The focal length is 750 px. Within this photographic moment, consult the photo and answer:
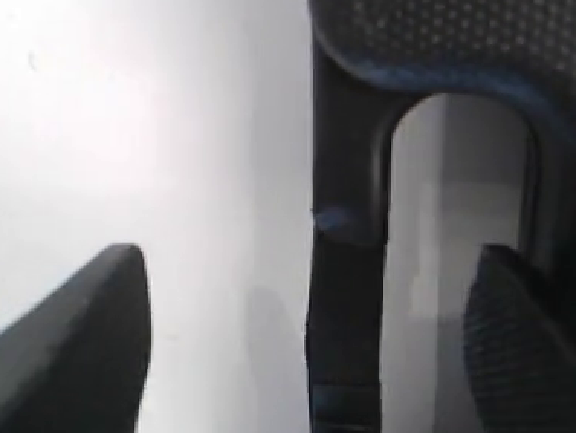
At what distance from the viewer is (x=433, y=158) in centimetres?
17.5

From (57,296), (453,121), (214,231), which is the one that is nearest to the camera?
(57,296)

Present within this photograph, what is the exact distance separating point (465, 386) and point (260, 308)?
0.054 m

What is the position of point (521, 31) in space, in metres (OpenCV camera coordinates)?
(0.031, -0.025, 0.099)

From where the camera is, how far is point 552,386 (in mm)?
88

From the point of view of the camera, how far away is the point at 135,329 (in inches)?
4.50

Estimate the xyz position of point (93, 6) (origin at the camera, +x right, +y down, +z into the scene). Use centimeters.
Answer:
(-4.7, -5.1, 17.9)

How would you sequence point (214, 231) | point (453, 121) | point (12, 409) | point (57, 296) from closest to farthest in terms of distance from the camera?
point (12, 409)
point (57, 296)
point (453, 121)
point (214, 231)

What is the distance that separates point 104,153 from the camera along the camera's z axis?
192 millimetres

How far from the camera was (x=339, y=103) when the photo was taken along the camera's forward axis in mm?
120

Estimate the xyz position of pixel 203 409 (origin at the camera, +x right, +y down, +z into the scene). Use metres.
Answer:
(-0.023, 0.052, 0.212)

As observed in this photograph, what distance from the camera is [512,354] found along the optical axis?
10.0cm

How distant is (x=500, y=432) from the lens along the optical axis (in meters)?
0.106

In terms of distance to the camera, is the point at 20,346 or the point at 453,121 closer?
the point at 20,346

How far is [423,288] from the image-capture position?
0.612 ft

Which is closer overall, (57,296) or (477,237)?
(57,296)

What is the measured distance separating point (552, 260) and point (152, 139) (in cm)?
10.6

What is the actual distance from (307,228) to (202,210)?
0.027m

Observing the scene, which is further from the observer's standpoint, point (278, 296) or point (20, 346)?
point (278, 296)

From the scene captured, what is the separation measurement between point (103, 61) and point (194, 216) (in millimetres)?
45

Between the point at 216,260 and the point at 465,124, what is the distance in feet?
0.236

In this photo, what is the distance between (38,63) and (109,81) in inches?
0.74

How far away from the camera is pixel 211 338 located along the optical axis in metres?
0.204
